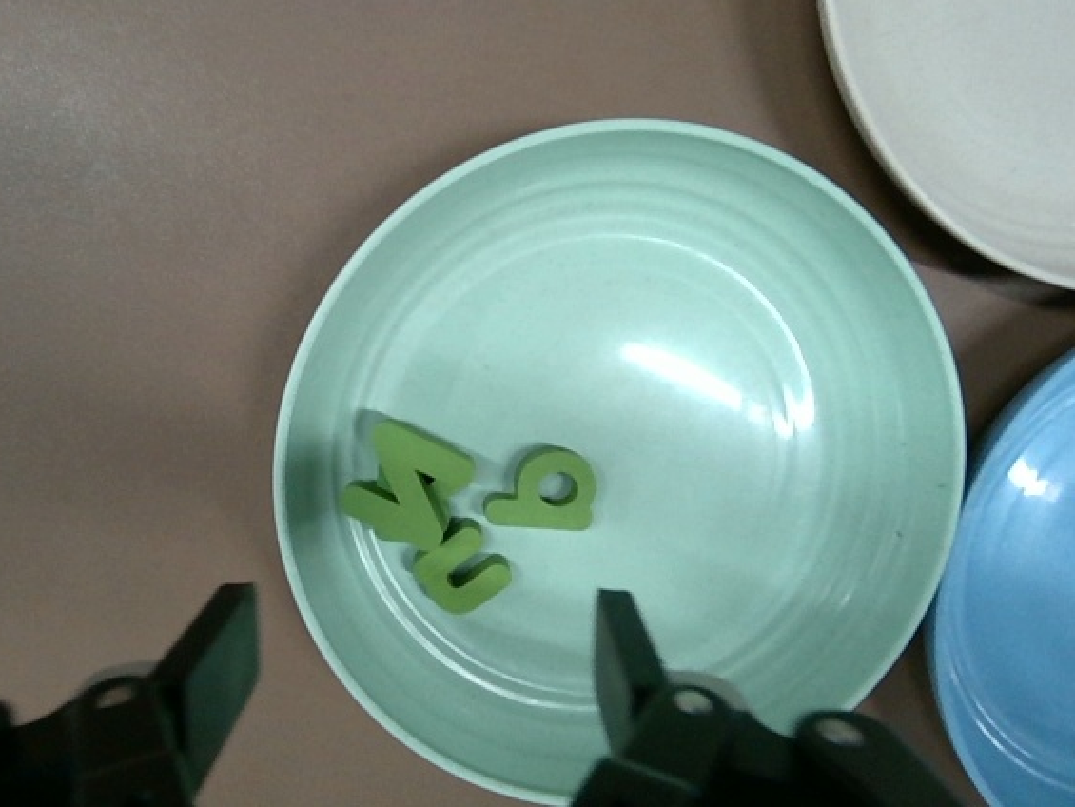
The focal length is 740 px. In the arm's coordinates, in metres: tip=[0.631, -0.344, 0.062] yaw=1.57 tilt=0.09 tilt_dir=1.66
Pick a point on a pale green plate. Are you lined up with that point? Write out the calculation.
Pale green plate: at (773, 276)
Going straight down, the gripper lands at: (421, 553)
Gap right in the image ≈ 0.108 m
Gap up in the image ≈ 0.079 m
Image right, in the arm's axes = (cos(yaw), sin(yaw)) = (cos(1.57), sin(1.57)) = (0.001, 1.000)
Image up, in the arm's axes = (-sin(yaw), cos(yaw)) = (-1.000, 0.001)
Move = gap right · image right + gap up · image up = 0.108 · (0.001, 1.000) + 0.079 · (-1.000, 0.001) = (-0.079, 0.108) m
Goal = tip + move = (0.631, -0.344) + (-0.079, 0.108) = (0.552, -0.236) m
Length of the move = √((-0.079)² + 0.108²) = 0.134 m
Lined up (within 0.02 m)? 0.134 ≥ 0.02, so no
